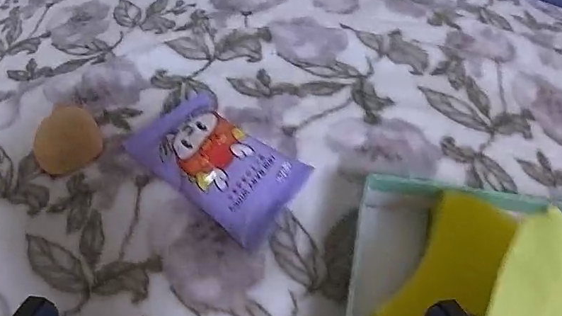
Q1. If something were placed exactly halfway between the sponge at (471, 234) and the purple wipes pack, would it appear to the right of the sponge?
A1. No

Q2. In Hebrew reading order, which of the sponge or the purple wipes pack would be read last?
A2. The purple wipes pack

